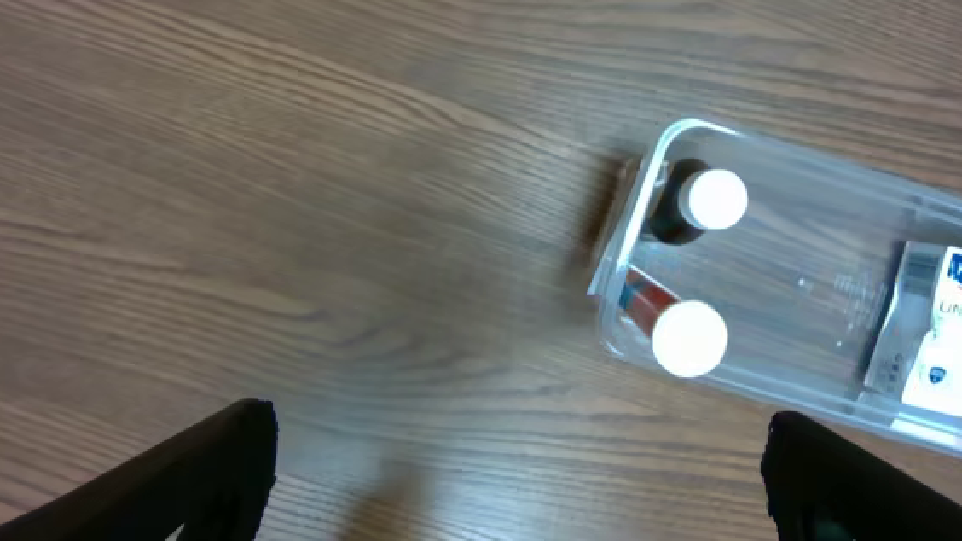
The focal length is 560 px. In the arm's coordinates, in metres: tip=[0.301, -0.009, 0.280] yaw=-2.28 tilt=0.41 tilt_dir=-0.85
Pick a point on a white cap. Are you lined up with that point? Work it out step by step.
White cap: pixel (689, 337)
Going straight down, the gripper lands at: (490, 264)
Offset right in the picture ≈ 0.087 m
Offset up in the picture ≈ -0.018 m
Picture right, in the arm's axes = (cos(yaw), sin(yaw)) = (cos(-2.28), sin(-2.28)) = (-0.651, -0.759)
Picture up, in the arm's axes = (-sin(yaw), cos(yaw)) = (0.759, -0.651)
Move = offset right × picture right + offset up × picture up = 0.087 × (-0.651, -0.759) + (-0.018) × (0.759, -0.651) = (-0.070, -0.054) m
Goal = tip + move = (0.301, -0.009) + (-0.070, -0.054) = (0.231, -0.063) m
Distance to move = √((-0.070)² + (-0.054)²) = 0.088 m
Lined up (within 0.02 m)? 0.088 ≥ 0.02, so no
